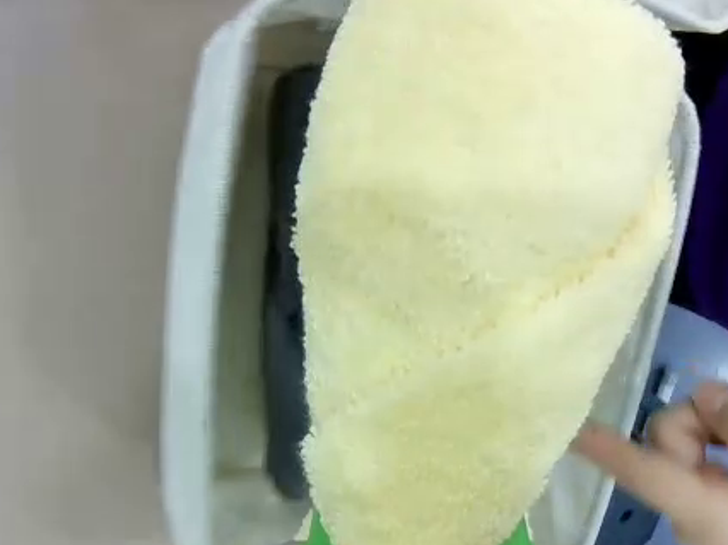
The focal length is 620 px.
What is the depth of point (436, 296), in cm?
9.8
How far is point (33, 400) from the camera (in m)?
0.296
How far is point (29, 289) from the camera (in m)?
0.277
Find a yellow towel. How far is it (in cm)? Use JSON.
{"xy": [484, 193], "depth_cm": 9.1}
